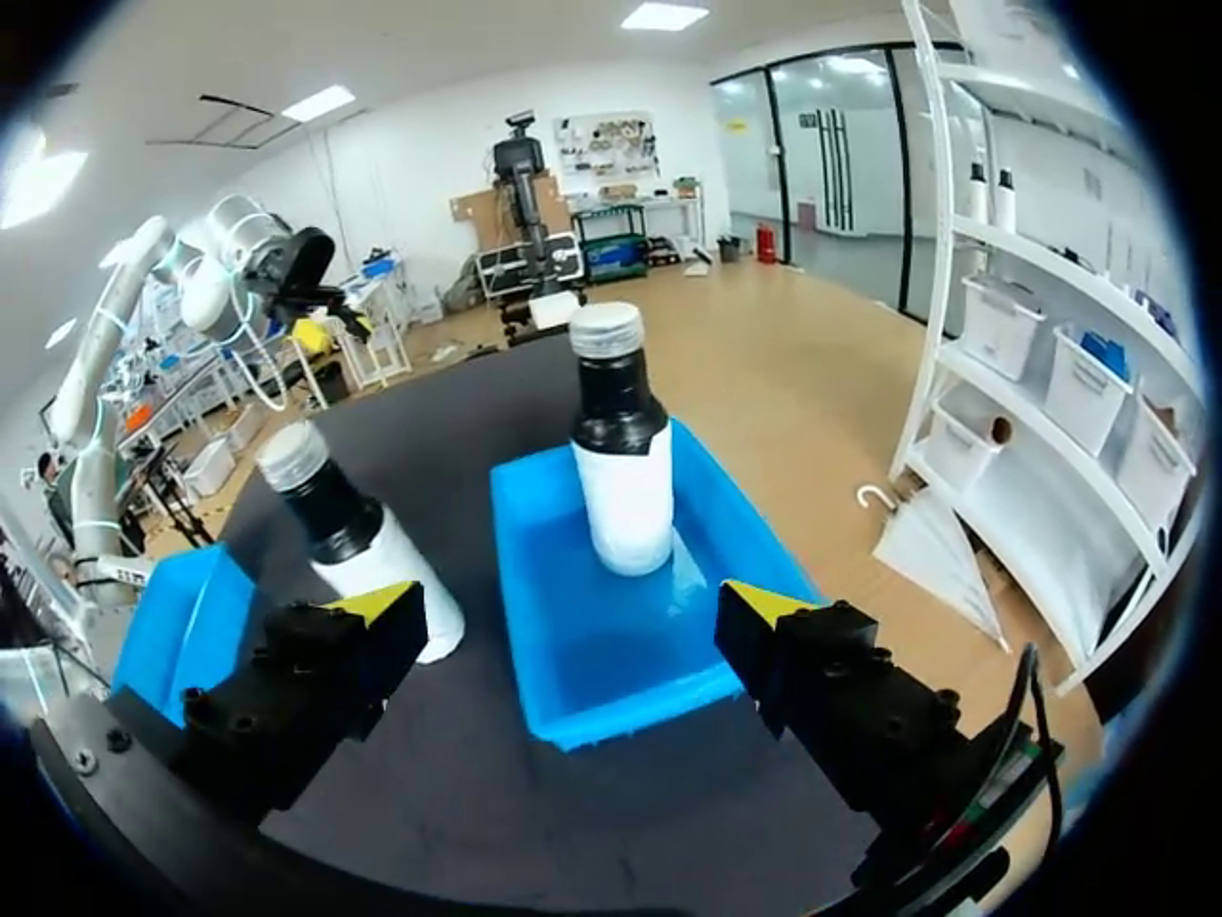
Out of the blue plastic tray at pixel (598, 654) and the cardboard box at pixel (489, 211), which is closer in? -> blue plastic tray
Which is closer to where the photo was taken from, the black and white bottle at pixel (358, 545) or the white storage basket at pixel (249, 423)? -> black and white bottle
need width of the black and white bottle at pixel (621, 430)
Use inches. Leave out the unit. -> 2.3
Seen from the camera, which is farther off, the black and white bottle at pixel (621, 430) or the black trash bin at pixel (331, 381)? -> black trash bin
